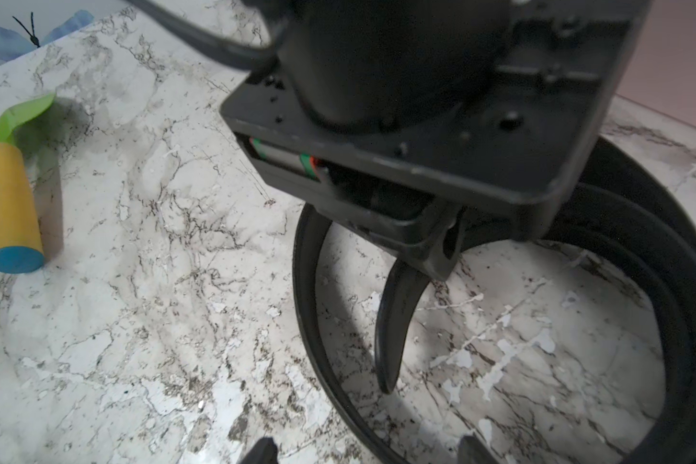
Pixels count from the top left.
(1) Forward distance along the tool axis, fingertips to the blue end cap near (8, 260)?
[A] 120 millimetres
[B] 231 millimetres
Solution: [A] 120 millimetres
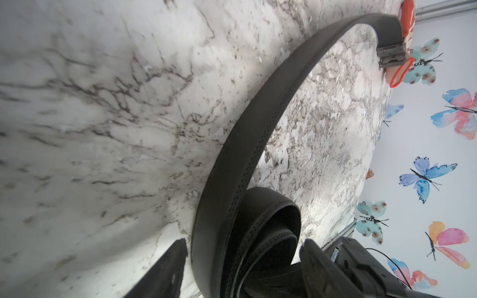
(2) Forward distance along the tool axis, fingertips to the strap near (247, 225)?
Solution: 22 millimetres
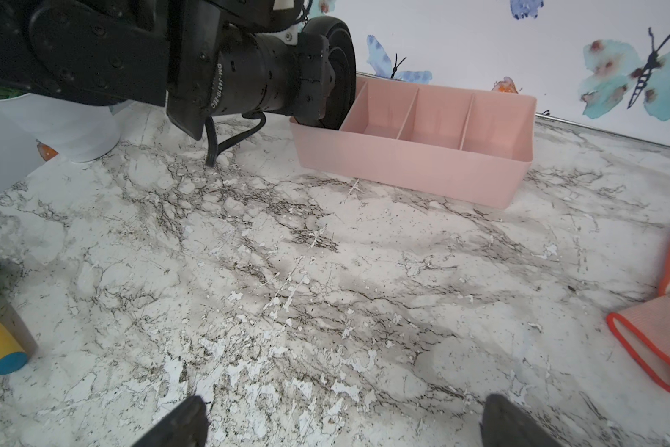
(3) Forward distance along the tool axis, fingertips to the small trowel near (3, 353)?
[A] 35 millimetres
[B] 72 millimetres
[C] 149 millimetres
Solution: [C] 149 millimetres
